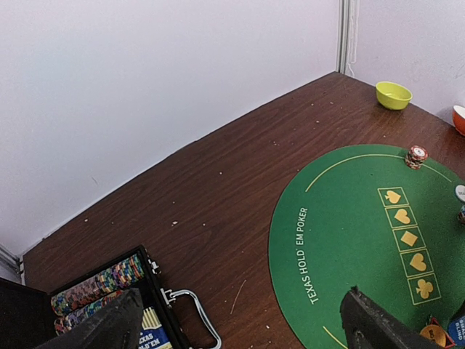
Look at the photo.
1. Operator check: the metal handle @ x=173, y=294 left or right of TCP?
Left
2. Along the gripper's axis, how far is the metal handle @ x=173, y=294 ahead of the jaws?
15.0 centimeters
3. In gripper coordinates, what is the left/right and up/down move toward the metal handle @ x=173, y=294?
9.6 centimeters left / 18.9 centimeters down
